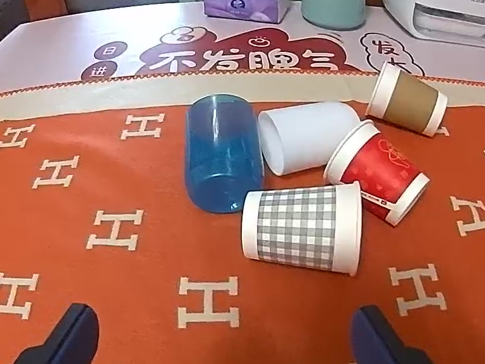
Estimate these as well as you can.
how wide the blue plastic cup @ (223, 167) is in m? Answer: 0.067
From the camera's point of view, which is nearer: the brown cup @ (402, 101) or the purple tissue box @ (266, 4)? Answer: brown cup
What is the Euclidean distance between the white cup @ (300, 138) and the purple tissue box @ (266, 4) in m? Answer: 0.381
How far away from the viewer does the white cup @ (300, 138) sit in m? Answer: 0.351
